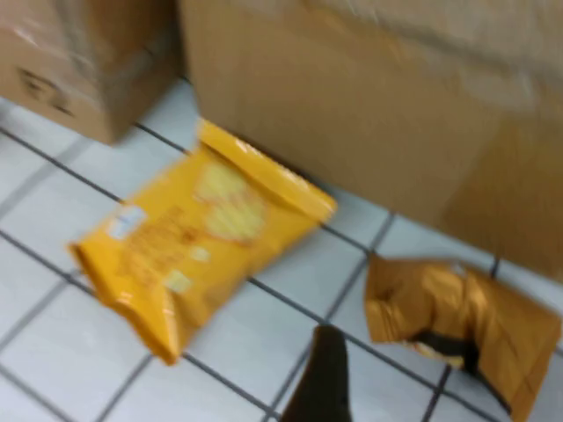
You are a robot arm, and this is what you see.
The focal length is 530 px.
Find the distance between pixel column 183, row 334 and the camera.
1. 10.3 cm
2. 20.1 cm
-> 2.
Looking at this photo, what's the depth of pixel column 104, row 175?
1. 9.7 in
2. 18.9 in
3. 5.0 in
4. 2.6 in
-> 1.
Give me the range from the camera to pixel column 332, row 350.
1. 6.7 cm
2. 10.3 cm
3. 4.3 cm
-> 2.
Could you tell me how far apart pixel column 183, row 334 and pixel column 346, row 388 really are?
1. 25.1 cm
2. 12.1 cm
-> 2.
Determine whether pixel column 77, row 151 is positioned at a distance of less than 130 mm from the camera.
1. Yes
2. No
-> 2.
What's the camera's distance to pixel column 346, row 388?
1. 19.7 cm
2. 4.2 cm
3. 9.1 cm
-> 3.
